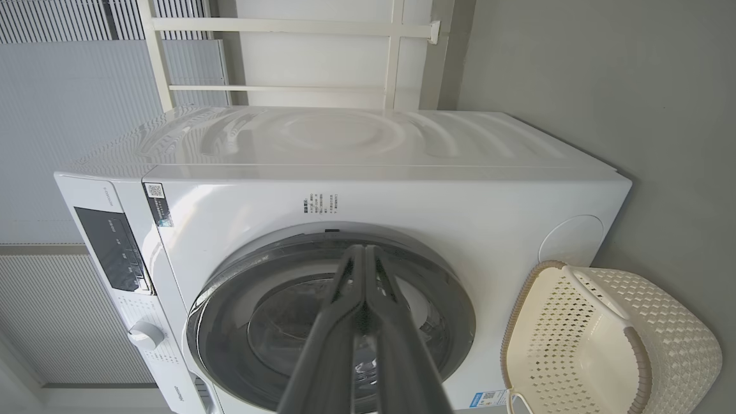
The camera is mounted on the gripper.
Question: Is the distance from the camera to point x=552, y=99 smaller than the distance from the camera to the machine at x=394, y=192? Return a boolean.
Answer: False

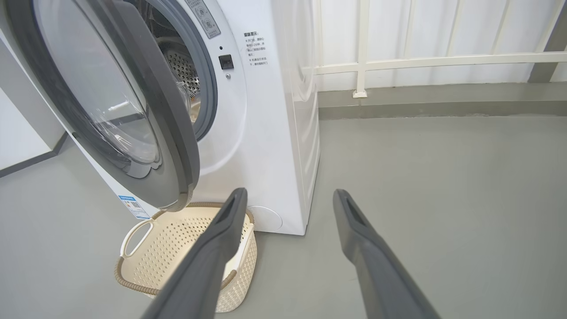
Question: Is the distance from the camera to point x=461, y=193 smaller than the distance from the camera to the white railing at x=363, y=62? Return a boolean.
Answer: True

